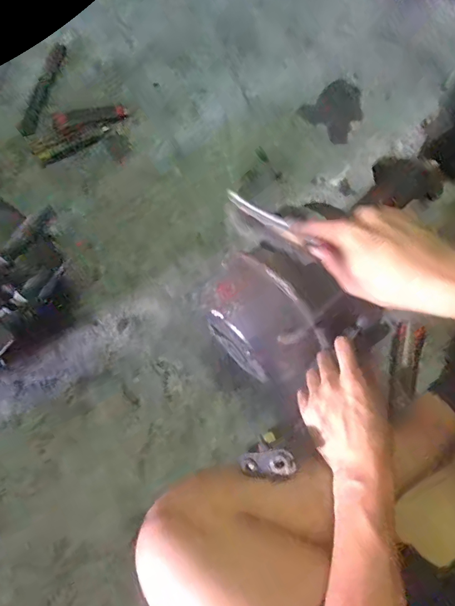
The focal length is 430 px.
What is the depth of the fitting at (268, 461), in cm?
43.7
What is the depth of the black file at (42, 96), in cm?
81.4
